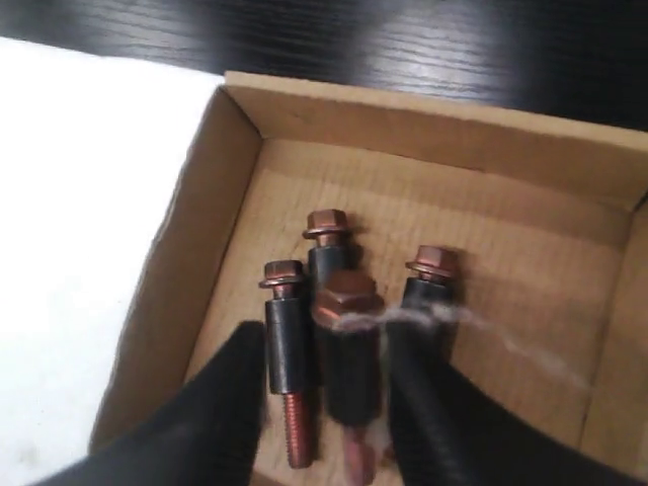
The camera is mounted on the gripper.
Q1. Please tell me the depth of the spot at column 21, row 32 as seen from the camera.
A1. Estimated at 30.7 cm.

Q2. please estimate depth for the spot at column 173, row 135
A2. It's about 25.1 cm away.

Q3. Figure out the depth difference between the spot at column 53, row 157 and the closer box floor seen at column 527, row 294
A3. It's 9.3 cm farther away.

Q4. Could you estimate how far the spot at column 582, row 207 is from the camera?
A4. Estimated at 18.0 cm.

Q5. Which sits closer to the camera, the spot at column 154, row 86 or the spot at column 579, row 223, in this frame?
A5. The closer one is the spot at column 579, row 223.

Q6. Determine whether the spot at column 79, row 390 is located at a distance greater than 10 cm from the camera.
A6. yes

